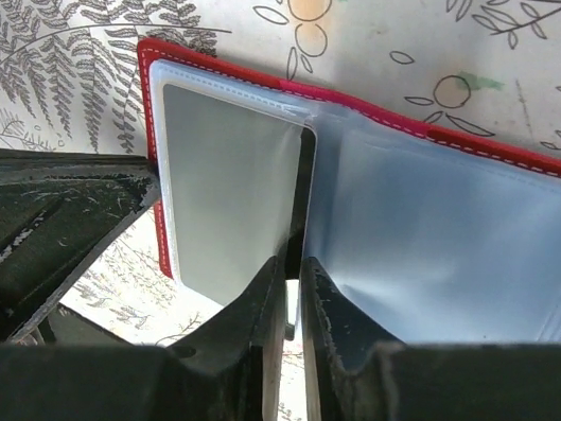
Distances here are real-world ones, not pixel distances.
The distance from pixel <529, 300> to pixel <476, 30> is 3 inches.
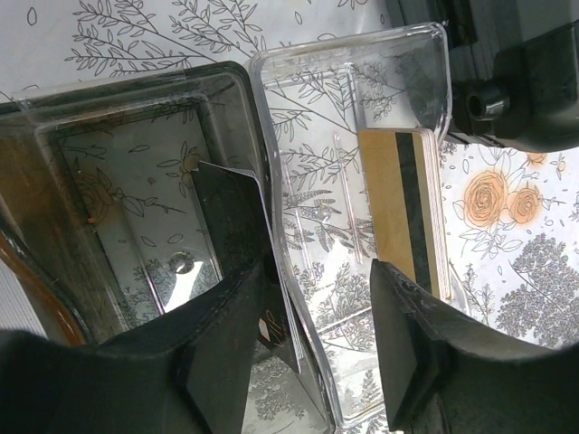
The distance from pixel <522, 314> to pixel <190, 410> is 12 inches.
